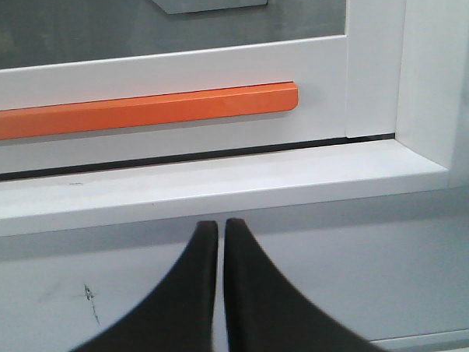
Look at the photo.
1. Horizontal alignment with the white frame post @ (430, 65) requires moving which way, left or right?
Right.
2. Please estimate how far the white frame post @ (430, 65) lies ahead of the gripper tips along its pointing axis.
0.250 m.
